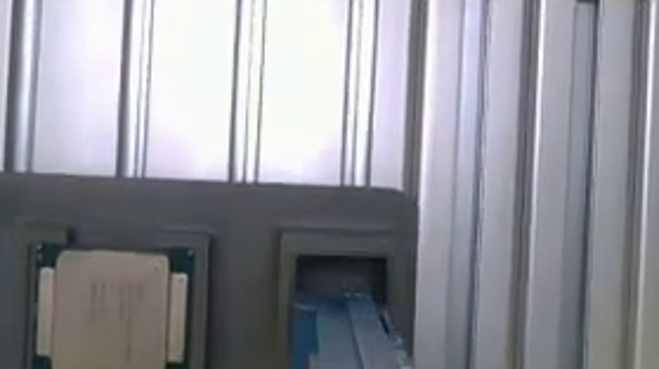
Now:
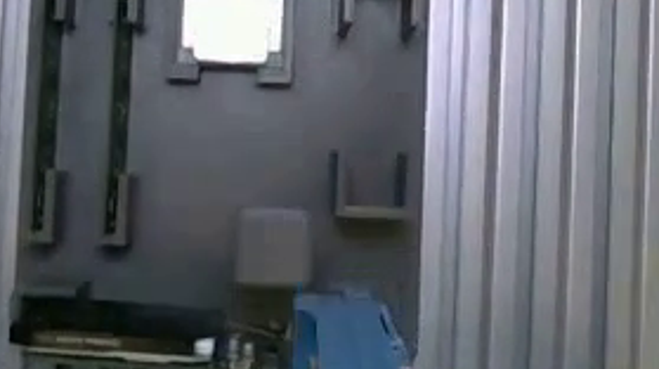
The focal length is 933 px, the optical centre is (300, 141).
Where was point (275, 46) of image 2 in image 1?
[177, 355]
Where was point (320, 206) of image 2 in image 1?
out of view
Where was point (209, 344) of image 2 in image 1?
out of view
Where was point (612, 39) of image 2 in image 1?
out of view
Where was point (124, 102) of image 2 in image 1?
out of view
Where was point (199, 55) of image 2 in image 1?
out of view
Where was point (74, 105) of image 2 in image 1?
out of view
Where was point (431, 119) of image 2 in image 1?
out of view
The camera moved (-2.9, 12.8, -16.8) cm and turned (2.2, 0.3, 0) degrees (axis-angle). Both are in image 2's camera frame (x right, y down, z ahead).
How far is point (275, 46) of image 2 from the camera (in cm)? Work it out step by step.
In image 1: (177, 355)
Lens distortion: small
Corrected for the turn = (177, 355) rotated by (-2.2, -0.3, 0) degrees = (171, 393)
Parallax in y = 393 - 46 = 347 px
Pixels from centre = 393 - 141 = 252 px
Depth = (focal length * move down - pixels from centre * move ahead) / parallax = (933 * 12.8 - 252 * (-16.8)) / 347 = (11942.4 - (-4233.6)) / 347 = 16176 / 347 = 46.6 cm
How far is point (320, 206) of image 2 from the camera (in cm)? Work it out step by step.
In image 1: out of view, so can't triangulate
Depth: about 47.8 cm
